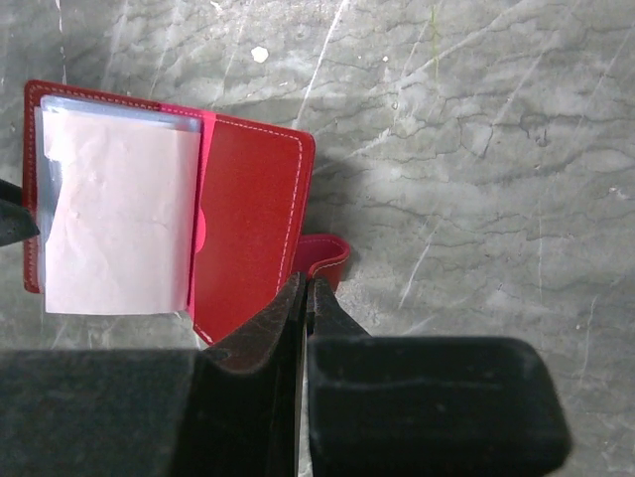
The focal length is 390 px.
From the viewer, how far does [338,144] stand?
0.17m

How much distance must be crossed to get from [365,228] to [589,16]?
108mm

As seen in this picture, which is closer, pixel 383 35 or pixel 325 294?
pixel 325 294

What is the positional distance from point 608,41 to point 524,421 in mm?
151

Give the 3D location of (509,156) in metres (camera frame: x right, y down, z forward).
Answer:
(0.070, -0.030, 0.147)

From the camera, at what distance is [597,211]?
141 mm

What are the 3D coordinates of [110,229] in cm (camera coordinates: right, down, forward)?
(-9.6, -0.3, 17.4)

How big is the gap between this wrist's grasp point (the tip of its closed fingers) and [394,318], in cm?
4.7

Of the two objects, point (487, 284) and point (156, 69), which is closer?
point (487, 284)

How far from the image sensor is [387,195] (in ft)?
0.54

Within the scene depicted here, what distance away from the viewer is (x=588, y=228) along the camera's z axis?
5.63 inches

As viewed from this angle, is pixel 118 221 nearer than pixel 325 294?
No

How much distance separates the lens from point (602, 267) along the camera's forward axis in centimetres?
14.4

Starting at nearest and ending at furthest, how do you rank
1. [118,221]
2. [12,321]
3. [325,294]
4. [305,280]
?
[325,294] → [305,280] → [118,221] → [12,321]

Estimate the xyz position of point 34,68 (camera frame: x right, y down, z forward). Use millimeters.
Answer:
(-160, -92, 212)

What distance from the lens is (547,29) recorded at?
5.30 inches

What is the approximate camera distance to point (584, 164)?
139 millimetres

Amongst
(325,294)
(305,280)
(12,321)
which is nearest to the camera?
(325,294)

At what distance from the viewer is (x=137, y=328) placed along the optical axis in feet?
0.75

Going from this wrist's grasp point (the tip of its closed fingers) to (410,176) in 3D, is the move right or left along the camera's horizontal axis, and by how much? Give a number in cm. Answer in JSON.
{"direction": "right", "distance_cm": 3.8}

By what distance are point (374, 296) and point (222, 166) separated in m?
0.09

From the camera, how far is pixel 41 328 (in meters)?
0.26

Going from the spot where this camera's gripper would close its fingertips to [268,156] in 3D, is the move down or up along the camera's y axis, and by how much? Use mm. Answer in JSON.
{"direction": "up", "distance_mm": 47}

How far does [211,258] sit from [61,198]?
7.2cm

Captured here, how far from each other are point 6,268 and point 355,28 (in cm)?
26.7

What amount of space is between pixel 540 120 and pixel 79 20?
0.726 ft

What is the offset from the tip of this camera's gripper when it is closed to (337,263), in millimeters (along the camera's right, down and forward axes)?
(8, -5, 10)
